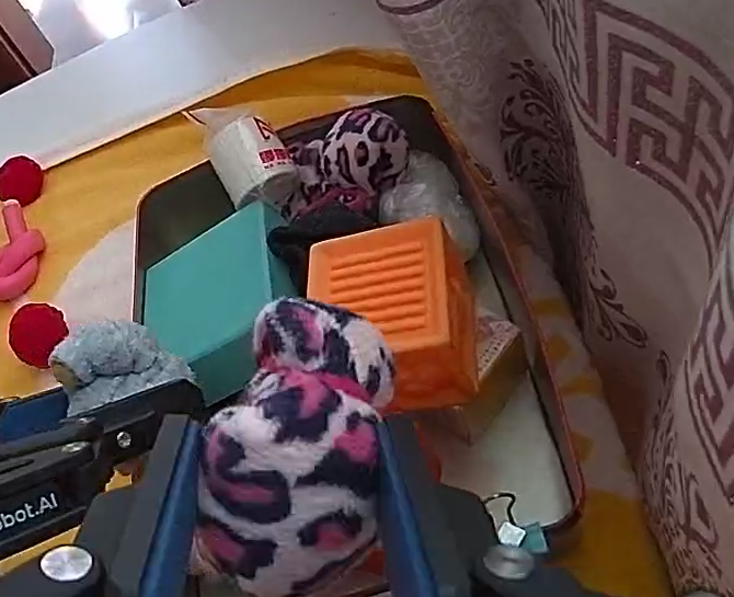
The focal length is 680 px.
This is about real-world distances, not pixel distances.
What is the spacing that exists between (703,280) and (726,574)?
0.247ft

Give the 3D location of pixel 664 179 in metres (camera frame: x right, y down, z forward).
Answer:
(0.078, -0.030, 0.161)

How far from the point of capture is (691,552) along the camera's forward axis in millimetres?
172

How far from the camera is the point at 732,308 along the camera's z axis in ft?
0.32

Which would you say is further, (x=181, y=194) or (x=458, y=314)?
(x=181, y=194)

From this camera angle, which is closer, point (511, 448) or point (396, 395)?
point (396, 395)

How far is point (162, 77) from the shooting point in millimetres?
542

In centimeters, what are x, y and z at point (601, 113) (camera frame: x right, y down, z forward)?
(6.3, -4.8, 16.5)

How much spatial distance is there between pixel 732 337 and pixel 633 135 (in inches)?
2.98

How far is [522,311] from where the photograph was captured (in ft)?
0.93

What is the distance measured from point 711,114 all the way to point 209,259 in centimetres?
25.1

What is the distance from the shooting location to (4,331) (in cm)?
42.3

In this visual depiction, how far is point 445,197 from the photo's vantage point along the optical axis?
0.34 metres

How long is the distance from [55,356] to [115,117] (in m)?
0.36

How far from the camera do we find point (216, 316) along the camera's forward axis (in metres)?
0.30

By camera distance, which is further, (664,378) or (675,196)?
(664,378)

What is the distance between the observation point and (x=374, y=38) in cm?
49.0

